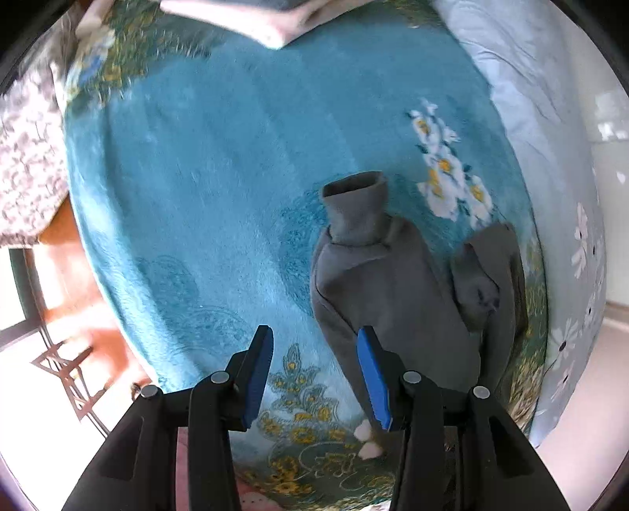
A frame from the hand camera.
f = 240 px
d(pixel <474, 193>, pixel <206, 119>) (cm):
37.8
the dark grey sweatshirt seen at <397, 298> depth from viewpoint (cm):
25.7
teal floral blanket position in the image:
<205, 188>
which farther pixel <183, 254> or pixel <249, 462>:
pixel <249, 462>
